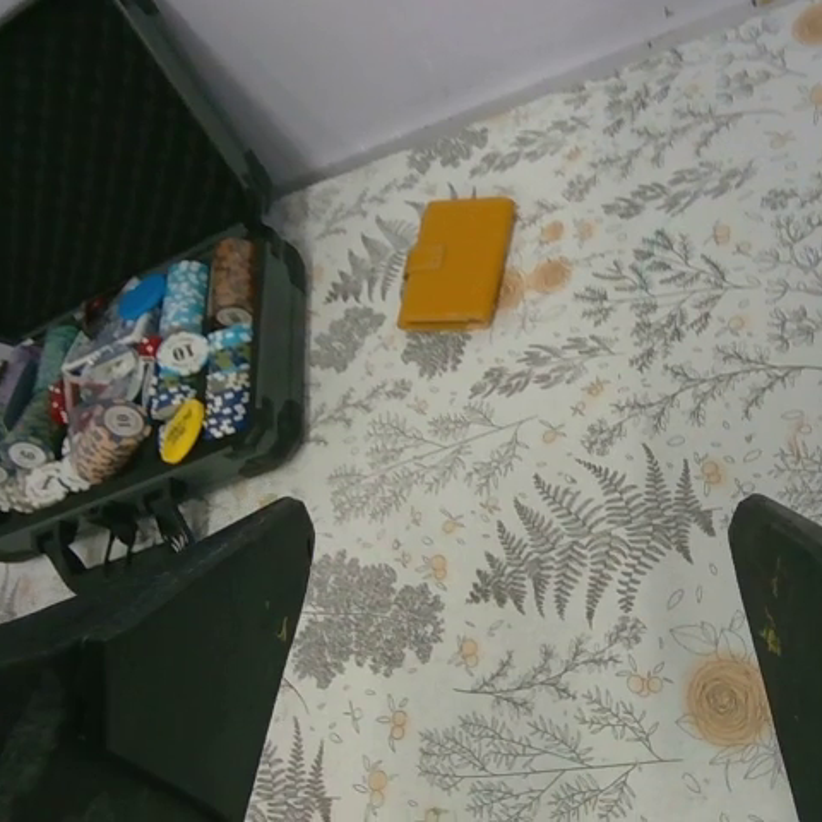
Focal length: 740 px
Question: remaining gripper advance to the orange leather card holder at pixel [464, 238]? Measure in cm.
Answer: 37.7 centimetres

Question: How much lateral travel brings the tool tip in line with the orange leather card holder? Measure in cm.
Answer: left by 4.4 centimetres

